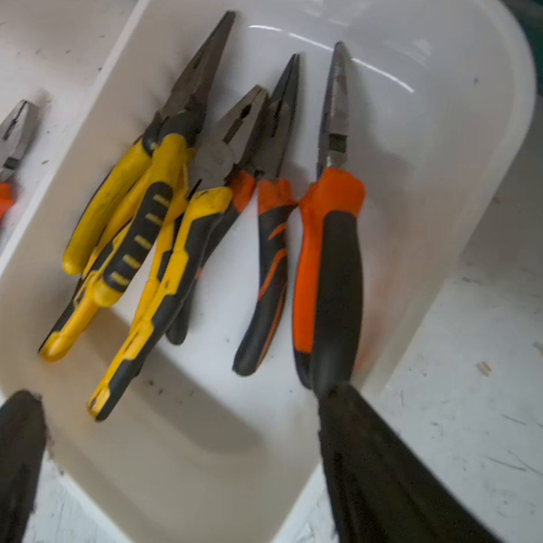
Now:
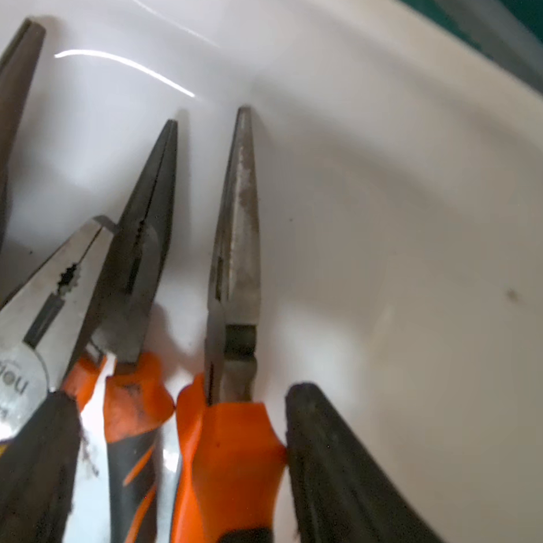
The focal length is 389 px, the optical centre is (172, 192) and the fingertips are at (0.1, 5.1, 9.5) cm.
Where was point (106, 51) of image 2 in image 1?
[264, 25]
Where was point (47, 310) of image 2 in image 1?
[234, 126]
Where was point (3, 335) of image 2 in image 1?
[212, 138]
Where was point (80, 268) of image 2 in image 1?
[251, 106]
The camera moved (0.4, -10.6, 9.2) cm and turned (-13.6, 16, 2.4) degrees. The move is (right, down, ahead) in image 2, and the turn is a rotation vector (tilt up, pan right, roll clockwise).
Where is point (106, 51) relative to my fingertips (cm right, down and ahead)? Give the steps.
In image 1: (264, 25)
Lens distortion: small, but non-square pixels can throw off triangulation
Depth ≈ 11.0 cm
Right of the camera ≈ -1.9 cm
Down from the camera ≈ -3.7 cm
Offset = (right, down, depth) - fingertips = (-1.9, -3.7, 11.0) - (0.1, 5.1, 9.5) = (-2.0, -8.8, 1.5) cm
Between the fingers? no
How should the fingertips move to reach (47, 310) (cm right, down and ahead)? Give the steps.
In image 1: (234, 126)
Lens distortion: small
Corrected for the turn = (234, 126) rotated by (13.6, -16, -2.4) degrees = (120, 25)
Shift in y = 25 - 310 = -285 px
Pixels from centre = 25 - 192 = -167 px
Depth = (focal length × move down - pixels from centre × move ahead) / shift = (389 × (-10.6) - (-167) × 9.2) / (-285) = (-4123.4 - (-1536.4)) / (-285) = -2587 / (-285) = 9.1 cm
Right of the camera = (x - centre x) × depth / focal length = (47 - 172) × 9.1 / 389 = -2.9 cm
Down from the camera = (y - centre y) × depth / focal length = (310 - 192) × 9.1 / 389 = 2.8 cm
Offset = (right, down, depth) - fingertips = (-2.9, 2.8, 9.1) - (0.1, 5.1, 9.5) = (-3.0, -2.3, -0.4) cm
Between the fingers? no
